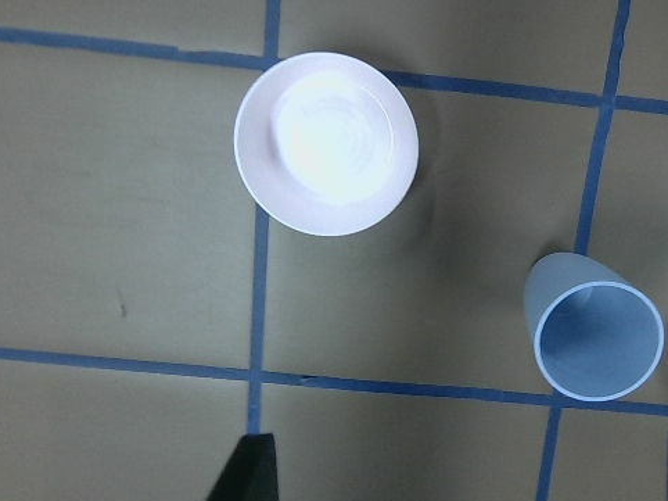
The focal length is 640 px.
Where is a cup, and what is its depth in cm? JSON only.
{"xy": [598, 329], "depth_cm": 45.7}
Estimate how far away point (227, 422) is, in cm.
52.0
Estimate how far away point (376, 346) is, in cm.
50.8
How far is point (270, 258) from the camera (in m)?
0.491
